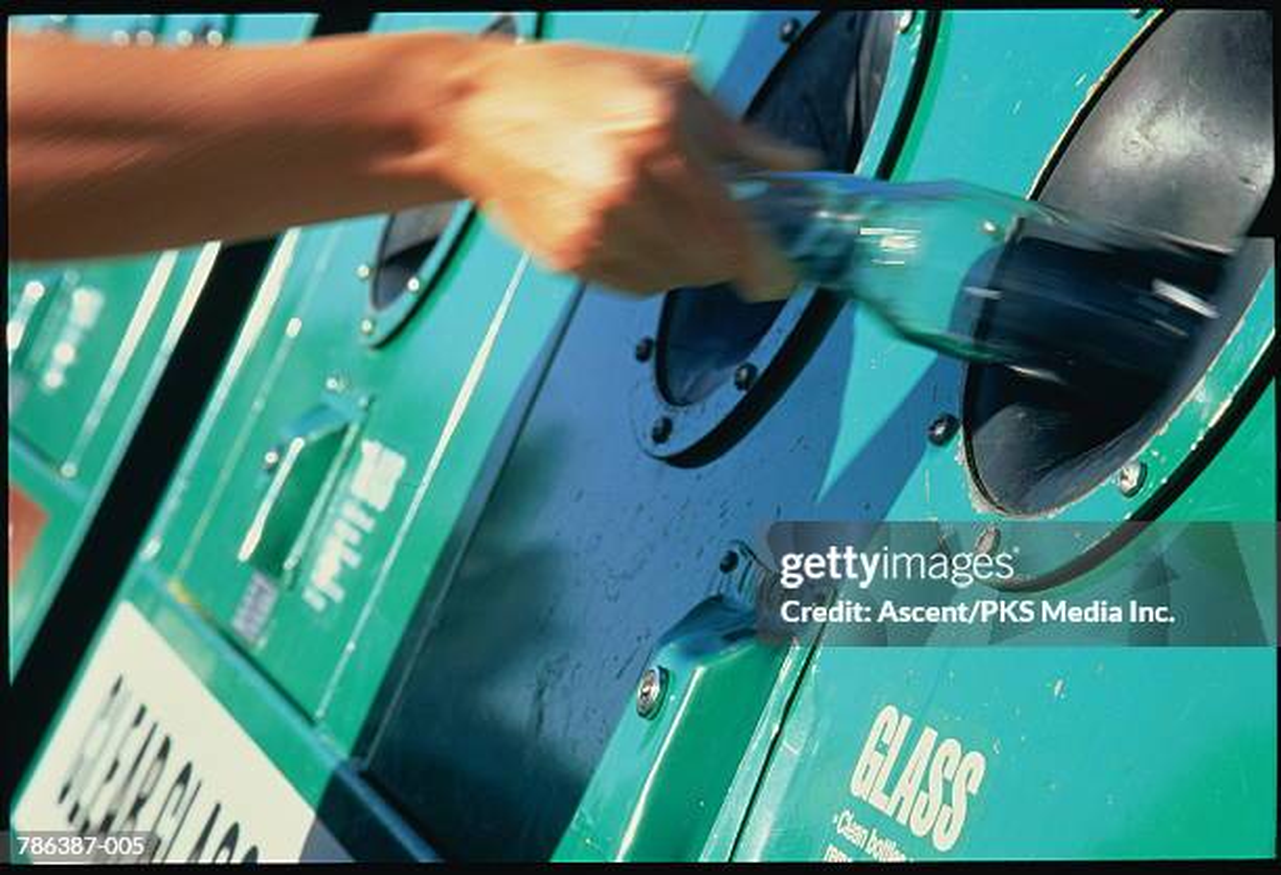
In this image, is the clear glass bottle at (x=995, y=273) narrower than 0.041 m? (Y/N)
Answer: N
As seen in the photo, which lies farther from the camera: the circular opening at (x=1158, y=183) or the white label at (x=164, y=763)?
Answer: white label
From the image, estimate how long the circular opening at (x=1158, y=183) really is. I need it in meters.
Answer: 0.28
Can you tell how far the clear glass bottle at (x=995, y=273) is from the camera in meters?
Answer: 1.60
